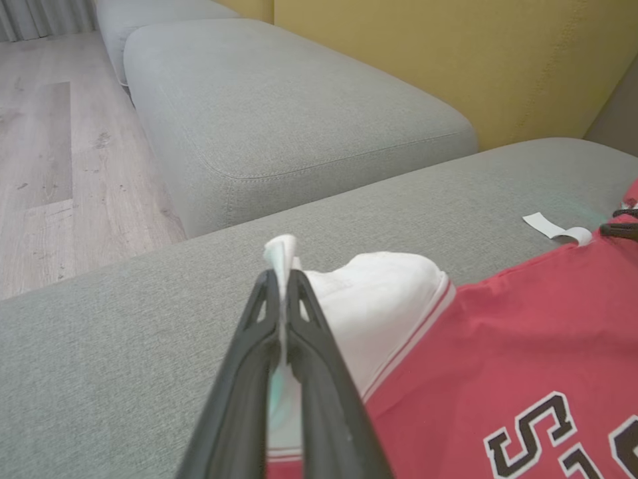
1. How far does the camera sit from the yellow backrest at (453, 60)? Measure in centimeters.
72.4
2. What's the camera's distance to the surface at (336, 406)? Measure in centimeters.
6.1
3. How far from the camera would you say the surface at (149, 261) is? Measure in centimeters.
27.9
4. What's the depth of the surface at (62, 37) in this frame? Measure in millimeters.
2321
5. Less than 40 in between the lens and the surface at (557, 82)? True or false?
true
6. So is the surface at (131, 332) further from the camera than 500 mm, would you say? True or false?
false
